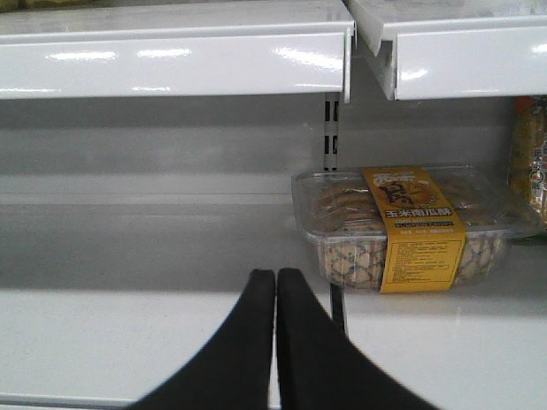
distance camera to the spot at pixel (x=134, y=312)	18.3 in
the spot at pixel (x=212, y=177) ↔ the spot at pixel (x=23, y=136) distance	11.3 in
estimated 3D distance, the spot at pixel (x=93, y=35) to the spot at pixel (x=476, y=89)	7.4 in
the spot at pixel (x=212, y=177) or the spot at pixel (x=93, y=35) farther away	The spot at pixel (x=212, y=177)
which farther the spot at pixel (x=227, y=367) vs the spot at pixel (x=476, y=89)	The spot at pixel (x=476, y=89)
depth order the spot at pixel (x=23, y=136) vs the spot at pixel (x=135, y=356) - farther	The spot at pixel (x=23, y=136)
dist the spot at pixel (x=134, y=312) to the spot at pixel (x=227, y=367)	16.8 in
